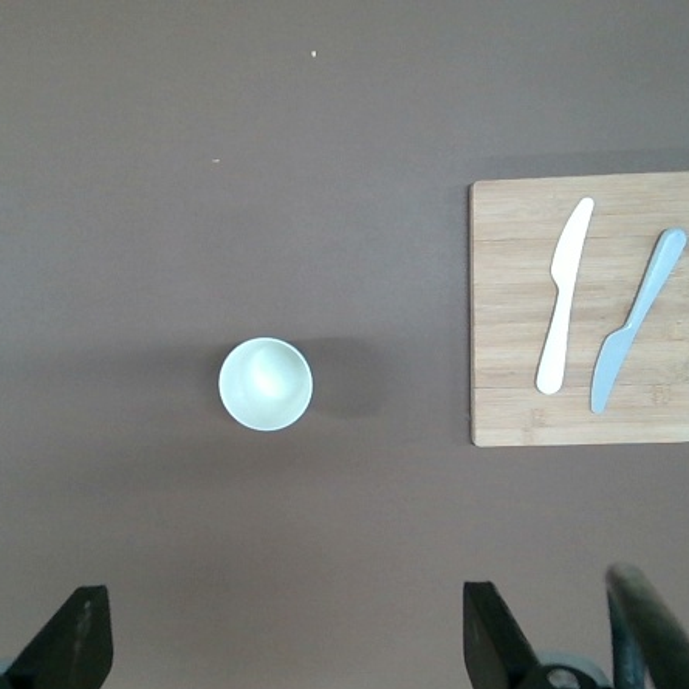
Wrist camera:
Prompt: Robot, is the cup under 7 inches from your finger tips?
Response: No

